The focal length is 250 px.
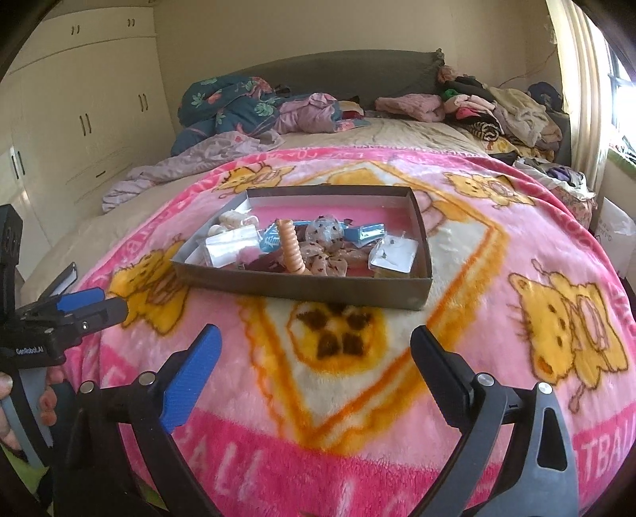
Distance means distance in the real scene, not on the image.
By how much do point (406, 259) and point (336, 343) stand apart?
0.344 feet

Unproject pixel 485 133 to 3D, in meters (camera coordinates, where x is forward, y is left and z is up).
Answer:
(1.075, -1.036, 0.781)

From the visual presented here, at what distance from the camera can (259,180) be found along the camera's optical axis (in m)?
0.57

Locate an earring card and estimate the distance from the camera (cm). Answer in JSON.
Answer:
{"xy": [393, 254], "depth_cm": 23.5}

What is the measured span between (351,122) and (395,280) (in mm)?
1262

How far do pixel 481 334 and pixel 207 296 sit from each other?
29.9 cm

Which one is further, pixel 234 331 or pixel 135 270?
pixel 135 270

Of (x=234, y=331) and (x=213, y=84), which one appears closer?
(x=234, y=331)

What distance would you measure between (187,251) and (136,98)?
2.71m

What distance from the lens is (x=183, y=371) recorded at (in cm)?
7.5

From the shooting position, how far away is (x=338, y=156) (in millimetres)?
668

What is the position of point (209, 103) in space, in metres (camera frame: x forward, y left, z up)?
(1.112, 0.623, 0.920)

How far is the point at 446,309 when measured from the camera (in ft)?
0.69

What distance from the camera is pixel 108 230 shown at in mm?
588

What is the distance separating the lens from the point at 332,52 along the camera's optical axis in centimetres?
146.3

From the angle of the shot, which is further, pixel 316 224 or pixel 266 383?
pixel 316 224

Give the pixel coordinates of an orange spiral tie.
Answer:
[292,250]

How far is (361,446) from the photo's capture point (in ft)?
0.45

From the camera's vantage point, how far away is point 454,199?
0.39 metres
